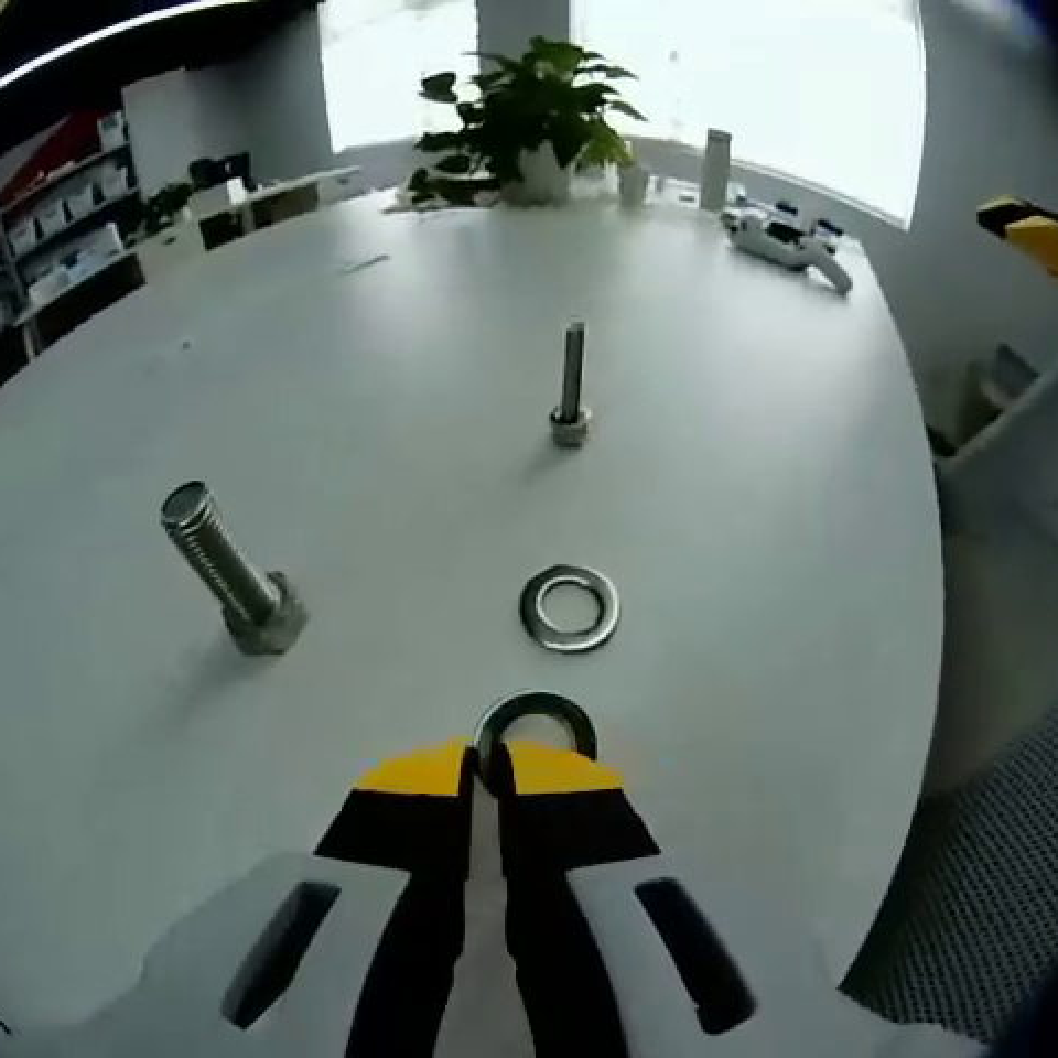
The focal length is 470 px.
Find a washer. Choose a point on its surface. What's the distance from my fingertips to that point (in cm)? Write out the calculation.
Where the fingertips would meet: pixel (468, 719), depth ≈ 12.4 cm
Washer: pixel (543, 629), depth ≈ 15.8 cm
Forward = object depth - fingertip depth = 15.8 - 12.4 = 3.4 cm
Right of the fingertips ≈ 2.5 cm
Down from the fingertips ≈ -1.9 cm
Straight-line distance = √(forward² + right² + down²) = √(3.4² + 2.5² + (-1.9)²) = 4.6 cm
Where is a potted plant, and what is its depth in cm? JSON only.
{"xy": [514, 164], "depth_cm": 57.1}
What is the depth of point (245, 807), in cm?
12.1
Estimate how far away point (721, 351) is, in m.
0.29
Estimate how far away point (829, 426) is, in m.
0.23
